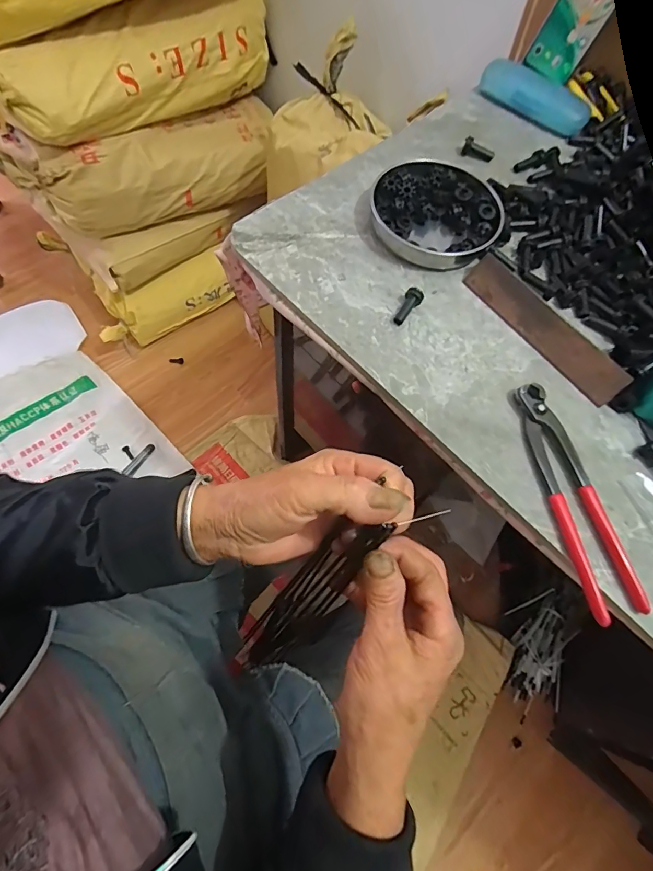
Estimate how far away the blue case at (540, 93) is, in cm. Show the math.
Edges: (483, 71), (585, 126)
Actual size ~ 15.2 cm
Size in the image = sqrt((585 - 483)**2 + (126 - 71)**2) = 116 px
Focal length ~ 420 px
Distance = focal length * actual size / size in the image = 420 * 15.2 / 116 = 55.0 cm
